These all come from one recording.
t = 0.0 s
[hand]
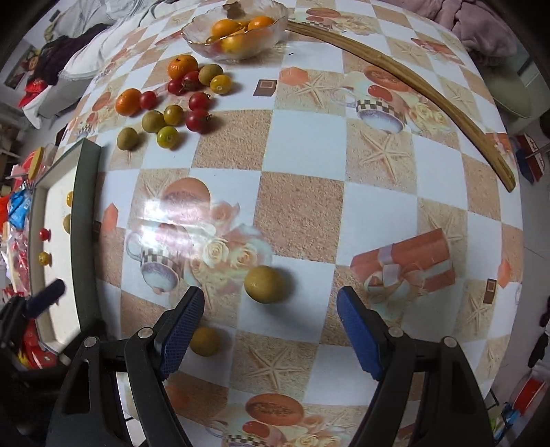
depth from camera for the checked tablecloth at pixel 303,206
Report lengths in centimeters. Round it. 16 cm.
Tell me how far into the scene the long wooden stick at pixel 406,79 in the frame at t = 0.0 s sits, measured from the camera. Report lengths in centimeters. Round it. 14 cm.
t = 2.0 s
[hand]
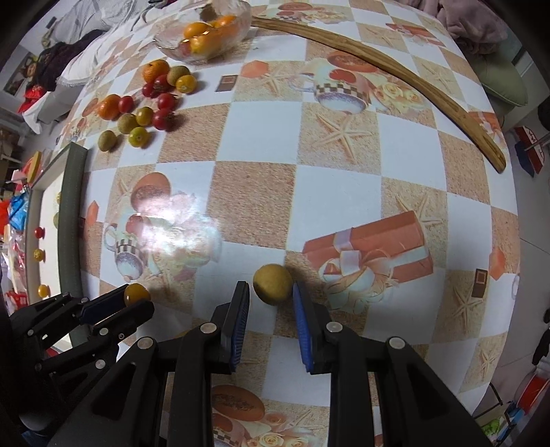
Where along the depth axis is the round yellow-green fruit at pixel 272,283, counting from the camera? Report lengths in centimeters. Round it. 13 cm.
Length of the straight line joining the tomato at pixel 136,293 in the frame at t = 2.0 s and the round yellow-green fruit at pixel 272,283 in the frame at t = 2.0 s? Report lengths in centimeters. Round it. 11 cm.
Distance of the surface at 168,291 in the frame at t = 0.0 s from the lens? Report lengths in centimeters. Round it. 17 cm.
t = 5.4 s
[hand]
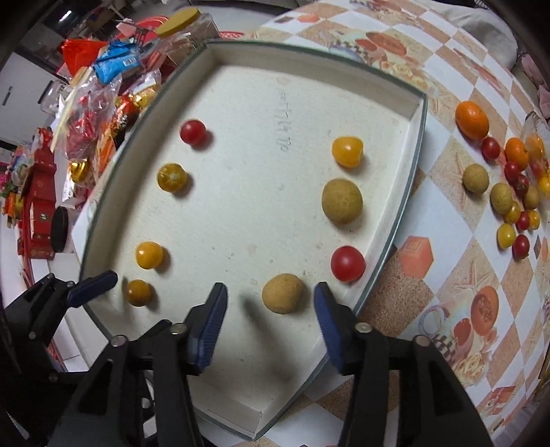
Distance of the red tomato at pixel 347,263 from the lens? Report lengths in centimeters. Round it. 12 cm.
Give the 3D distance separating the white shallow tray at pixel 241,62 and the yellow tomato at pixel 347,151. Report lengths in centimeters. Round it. 15 cm.
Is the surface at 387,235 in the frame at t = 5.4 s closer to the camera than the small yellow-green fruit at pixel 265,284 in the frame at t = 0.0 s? Yep.
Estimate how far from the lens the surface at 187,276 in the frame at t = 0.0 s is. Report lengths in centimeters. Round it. 17 cm.
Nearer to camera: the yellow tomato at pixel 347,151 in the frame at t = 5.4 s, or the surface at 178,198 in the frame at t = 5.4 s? The yellow tomato at pixel 347,151 in the frame at t = 5.4 s.
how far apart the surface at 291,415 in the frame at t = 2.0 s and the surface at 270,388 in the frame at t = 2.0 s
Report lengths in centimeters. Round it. 4 cm.
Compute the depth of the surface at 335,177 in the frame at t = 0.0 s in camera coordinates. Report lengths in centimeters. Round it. 16 cm.
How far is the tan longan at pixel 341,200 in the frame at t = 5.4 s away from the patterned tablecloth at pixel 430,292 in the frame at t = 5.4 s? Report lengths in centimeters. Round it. 10 cm.
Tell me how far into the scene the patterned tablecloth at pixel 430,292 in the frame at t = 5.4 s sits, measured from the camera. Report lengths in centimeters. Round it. 12 cm.
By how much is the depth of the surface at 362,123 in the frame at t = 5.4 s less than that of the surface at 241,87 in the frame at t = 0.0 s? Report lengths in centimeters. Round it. 4 cm.
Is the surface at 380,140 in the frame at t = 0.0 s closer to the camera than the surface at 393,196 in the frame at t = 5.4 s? Nope.
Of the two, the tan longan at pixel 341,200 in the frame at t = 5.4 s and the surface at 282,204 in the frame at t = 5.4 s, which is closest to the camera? The tan longan at pixel 341,200 in the frame at t = 5.4 s.
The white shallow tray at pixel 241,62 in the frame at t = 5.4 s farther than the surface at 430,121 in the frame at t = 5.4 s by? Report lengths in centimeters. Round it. 3 cm.
